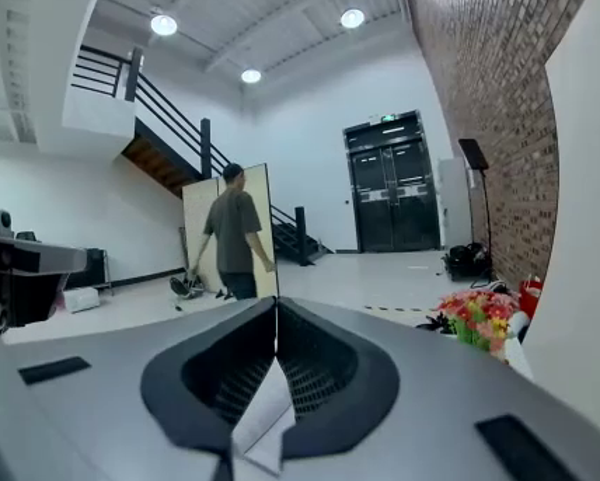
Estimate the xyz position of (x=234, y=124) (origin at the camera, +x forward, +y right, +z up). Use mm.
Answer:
(5577, -1974, 3522)

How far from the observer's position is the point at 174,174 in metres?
3.615

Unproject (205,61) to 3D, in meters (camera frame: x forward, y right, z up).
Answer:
(4.389, -2.735, 5.197)

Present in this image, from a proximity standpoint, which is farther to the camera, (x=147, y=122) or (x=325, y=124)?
(x=325, y=124)

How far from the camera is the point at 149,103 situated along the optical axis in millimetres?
3193

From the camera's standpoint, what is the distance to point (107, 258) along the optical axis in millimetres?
2812

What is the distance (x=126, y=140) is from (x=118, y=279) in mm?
2627

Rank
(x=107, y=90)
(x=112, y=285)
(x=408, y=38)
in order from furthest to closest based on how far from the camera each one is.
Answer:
(x=408, y=38), (x=112, y=285), (x=107, y=90)

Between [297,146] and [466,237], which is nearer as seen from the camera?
[466,237]

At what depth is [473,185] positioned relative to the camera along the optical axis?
9.586 feet

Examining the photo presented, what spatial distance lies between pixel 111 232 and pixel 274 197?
4.366 metres

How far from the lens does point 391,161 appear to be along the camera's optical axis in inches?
185.26

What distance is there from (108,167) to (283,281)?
404.0 centimetres

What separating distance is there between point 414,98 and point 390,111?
66.0 centimetres

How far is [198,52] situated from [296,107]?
334.2 cm

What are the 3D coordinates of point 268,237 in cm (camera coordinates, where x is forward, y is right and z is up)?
(259.5, -38.7, 2.9)

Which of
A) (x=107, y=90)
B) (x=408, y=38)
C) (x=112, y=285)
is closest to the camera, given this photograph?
(x=107, y=90)

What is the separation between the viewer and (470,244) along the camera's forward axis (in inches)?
109.06

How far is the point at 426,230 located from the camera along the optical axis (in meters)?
4.588

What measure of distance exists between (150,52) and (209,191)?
4349 mm

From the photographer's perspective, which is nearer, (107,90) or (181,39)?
(107,90)

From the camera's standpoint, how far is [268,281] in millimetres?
2697

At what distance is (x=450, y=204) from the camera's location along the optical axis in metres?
3.455
